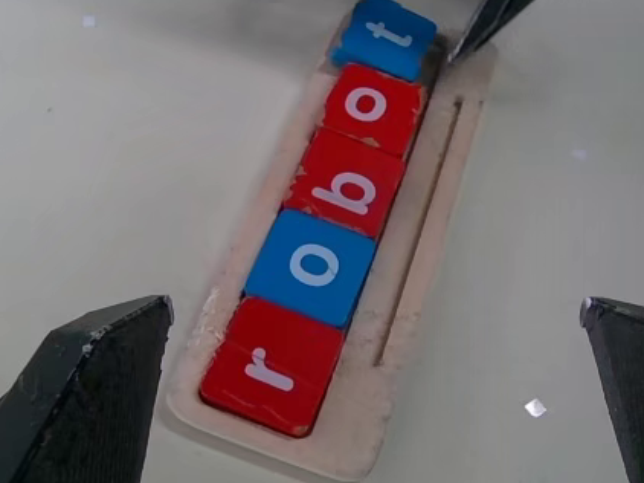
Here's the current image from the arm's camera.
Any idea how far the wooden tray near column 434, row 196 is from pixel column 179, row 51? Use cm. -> 10.8 cm.
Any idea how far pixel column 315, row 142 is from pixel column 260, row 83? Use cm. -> 3.9 cm.
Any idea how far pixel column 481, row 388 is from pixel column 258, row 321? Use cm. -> 6.6 cm.
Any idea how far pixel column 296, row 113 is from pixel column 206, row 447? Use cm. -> 11.5 cm.
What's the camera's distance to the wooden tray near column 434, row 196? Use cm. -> 19.6 cm.
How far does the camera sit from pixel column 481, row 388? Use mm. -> 170 mm.
